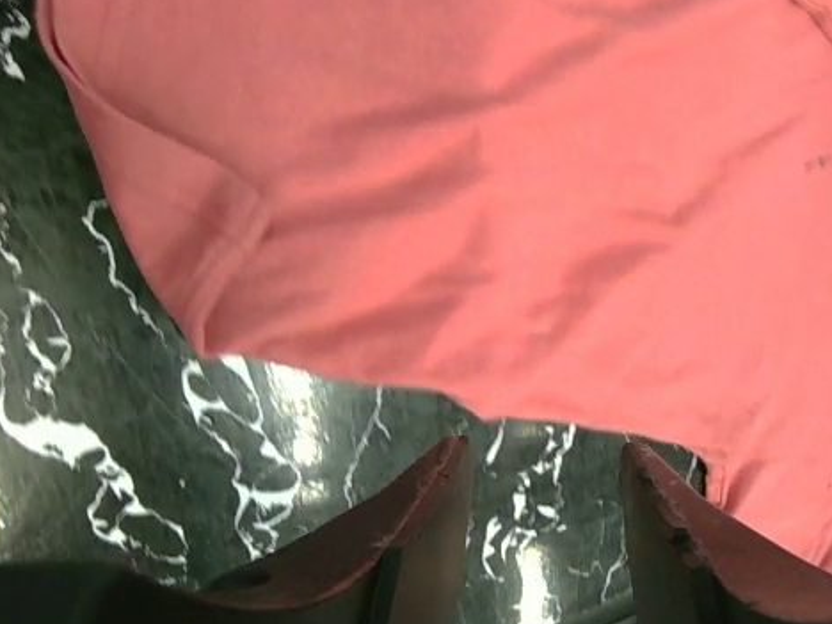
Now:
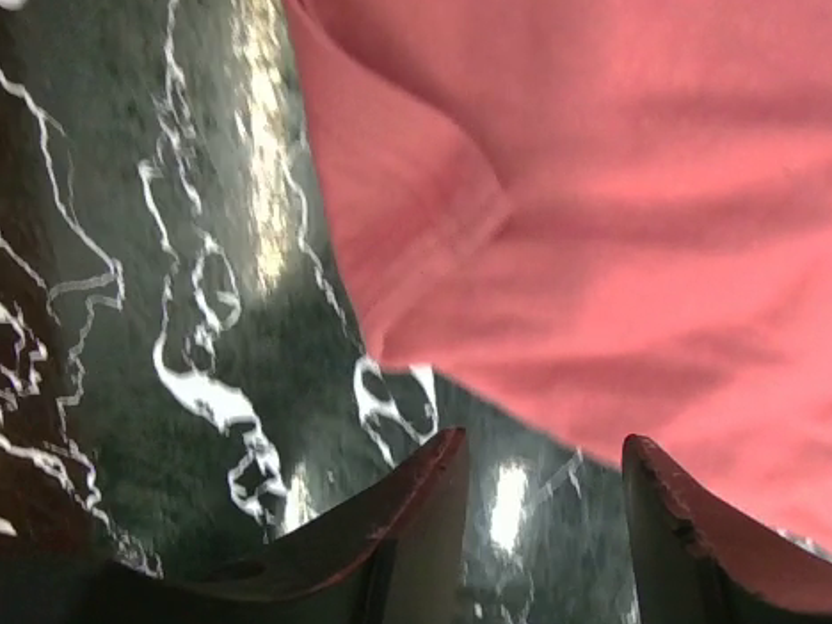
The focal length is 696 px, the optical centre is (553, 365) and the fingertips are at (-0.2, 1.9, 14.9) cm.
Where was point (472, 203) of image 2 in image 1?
[241, 215]
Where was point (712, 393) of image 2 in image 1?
[454, 314]
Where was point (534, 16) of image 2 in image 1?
[249, 84]
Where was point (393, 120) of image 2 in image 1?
[172, 165]
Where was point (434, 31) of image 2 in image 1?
[184, 102]
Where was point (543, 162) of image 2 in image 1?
[283, 178]
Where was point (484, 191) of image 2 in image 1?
[248, 205]
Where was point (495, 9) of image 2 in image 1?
[222, 83]
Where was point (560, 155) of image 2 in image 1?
[294, 171]
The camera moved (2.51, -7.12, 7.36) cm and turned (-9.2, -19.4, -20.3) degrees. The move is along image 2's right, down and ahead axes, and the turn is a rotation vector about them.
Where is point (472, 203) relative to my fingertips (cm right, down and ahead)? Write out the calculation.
In image 1: (241, 215)
Lens distortion: small
Corrected for the turn = (241, 215) rotated by (9.2, 19.4, 20.3) degrees = (569, 52)
Disparity in y = 52 - 203 = -151 px
Pixels from centre = 52 - 365 = -313 px
Depth = (focal length * move down - pixels from centre * move ahead) / disparity = (696 * (-7.12) - (-313) * 7.36) / (-151) = (-4955.52 - (-2303.68)) / (-151) = -2651.84 / (-151) = 17.6 cm
Right of the camera = (x - centre x) * depth / focal length = (472 - 553) * 17.6 / 696 = -2.0 cm
Down from the camera = (y - centre y) * depth / focal length = (203 - 365) * 17.6 / 696 = -4.1 cm
Offset = (right, down, depth) - fingertips = (-2.0, -4.1, 17.6) - (-0.2, 1.9, 14.9) = (-1.8, -6.0, 2.7) cm
Between the fingers? no
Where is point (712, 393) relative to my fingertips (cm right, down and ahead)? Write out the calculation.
In image 1: (454, 314)
Lens distortion: small
Corrected for the turn = (454, 314) rotated by (9.2, 19.4, 20.3) degrees = (734, 209)
Disparity in y = 209 - 393 = -184 px
Pixels from centre = 209 - 365 = -156 px
Depth = (focal length * move down - pixels from centre * move ahead) / disparity = (696 * (-7.12) - (-156) * 7.36) / (-184) = (-4955.52 - (-1148.16)) / (-184) = -3807.36 / (-184) = 20.7 cm
Right of the camera = (x - centre x) * depth / focal length = (712 - 553) * 20.7 / 696 = 4.7 cm
Down from the camera = (y - centre y) * depth / focal length = (393 - 365) * 20.7 / 696 = 0.8 cm
Offset = (right, down, depth) - fingertips = (4.7, 0.8, 20.7) - (-0.2, 1.9, 14.9) = (4.9, -1.1, 5.8) cm
Between the fingers? no
